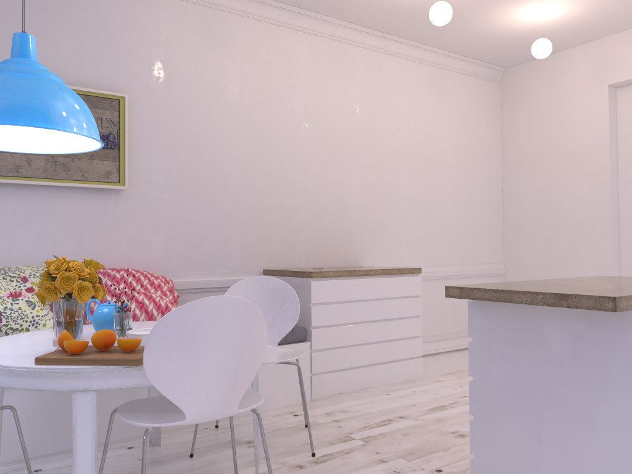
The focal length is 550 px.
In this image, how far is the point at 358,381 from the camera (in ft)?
12.6

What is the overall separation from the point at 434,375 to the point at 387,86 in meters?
2.60

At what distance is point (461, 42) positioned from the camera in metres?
5.17

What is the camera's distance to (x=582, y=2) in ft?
14.2

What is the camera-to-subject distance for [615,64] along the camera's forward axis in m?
4.97

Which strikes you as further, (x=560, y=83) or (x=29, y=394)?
(x=560, y=83)

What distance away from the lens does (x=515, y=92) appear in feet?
19.1

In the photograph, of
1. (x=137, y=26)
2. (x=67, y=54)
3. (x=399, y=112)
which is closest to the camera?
(x=67, y=54)

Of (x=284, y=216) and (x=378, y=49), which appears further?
(x=378, y=49)

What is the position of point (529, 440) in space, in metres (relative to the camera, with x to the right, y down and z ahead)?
(0.77, 0.73, 1.97)

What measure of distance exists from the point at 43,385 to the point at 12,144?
3.65 feet

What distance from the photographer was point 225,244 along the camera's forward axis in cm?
406

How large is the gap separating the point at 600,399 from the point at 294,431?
1690mm

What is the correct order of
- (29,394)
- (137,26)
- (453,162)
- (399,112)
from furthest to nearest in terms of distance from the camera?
(453,162) > (399,112) > (137,26) > (29,394)

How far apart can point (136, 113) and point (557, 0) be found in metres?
3.33

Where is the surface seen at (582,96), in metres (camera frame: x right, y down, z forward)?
(2.54, -1.34, 5.22)

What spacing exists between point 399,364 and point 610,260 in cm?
237

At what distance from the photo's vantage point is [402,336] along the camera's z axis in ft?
13.5

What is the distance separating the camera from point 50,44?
3415mm

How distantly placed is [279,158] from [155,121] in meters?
1.01

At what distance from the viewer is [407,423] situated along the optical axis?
3.10 m

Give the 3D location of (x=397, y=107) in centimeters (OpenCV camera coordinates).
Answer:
(75, -120, 509)

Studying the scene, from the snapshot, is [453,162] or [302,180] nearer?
[302,180]
